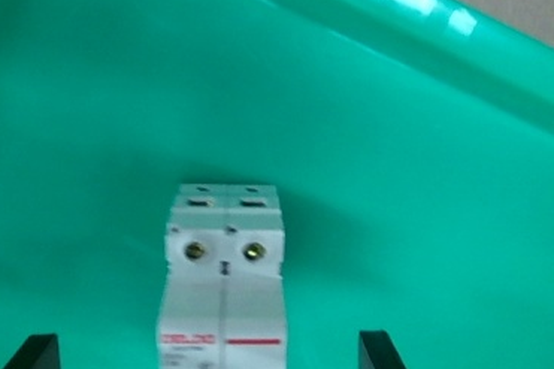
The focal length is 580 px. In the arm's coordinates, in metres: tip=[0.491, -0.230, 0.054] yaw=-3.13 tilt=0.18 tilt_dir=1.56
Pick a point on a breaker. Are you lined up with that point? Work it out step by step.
Breaker: at (223, 323)
Where the gripper would land: (208, 348)
Gap right in the image: about 0.005 m
Gap up in the image: about 0.011 m
Image right, in the arm's axes = (cos(yaw), sin(yaw)) = (cos(-3.13), sin(-3.13)) = (-1.000, -0.012)
Image up, in the arm's axes = (-sin(yaw), cos(yaw)) = (0.012, -1.000)
Move = gap right * image right + gap up * image up = 0.005 * (-1.000, -0.012) + 0.011 * (0.012, -1.000) = (-0.005, -0.011) m
Goal = tip + move = (0.491, -0.230) + (-0.005, -0.011) = (0.486, -0.241) m
Distance to move = sqrt((-0.005)^2 + (-0.011)^2) = 0.012 m
Lined up (within 0.02 m)? 0.012 < 0.02, so yes
